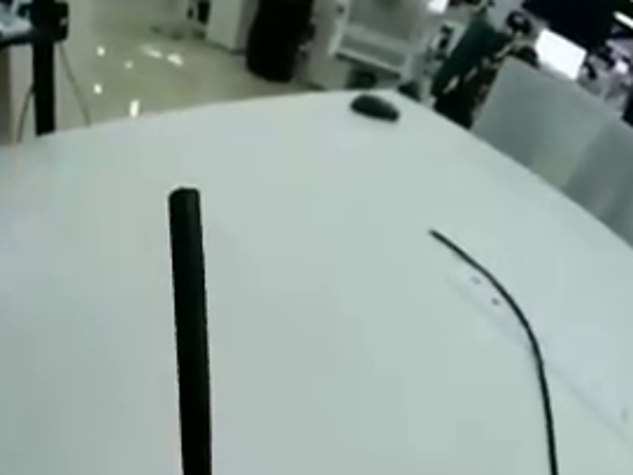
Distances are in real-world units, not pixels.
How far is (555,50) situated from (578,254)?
9.841ft

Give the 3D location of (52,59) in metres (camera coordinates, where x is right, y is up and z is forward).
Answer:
(-0.369, 0.281, 0.626)

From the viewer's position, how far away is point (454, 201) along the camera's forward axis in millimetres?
719

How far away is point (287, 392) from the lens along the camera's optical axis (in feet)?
1.10

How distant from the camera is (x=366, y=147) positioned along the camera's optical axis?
30.76 inches

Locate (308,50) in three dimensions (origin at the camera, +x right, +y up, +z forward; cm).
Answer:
(0.6, 144.2, 364.1)

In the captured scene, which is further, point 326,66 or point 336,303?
point 326,66

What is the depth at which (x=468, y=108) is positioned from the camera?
2.48 metres

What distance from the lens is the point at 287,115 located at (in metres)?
0.81

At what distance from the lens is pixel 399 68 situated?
2.95 metres

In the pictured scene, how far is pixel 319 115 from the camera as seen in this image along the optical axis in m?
0.86

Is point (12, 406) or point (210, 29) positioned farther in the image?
point (210, 29)

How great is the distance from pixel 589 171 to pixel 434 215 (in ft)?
1.96

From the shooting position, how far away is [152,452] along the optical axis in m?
0.26

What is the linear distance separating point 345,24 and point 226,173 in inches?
103.36

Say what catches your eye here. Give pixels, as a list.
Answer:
- limp black cable [191,387]

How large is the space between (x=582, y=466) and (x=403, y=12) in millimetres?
2870

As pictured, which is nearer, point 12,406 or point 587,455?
point 12,406
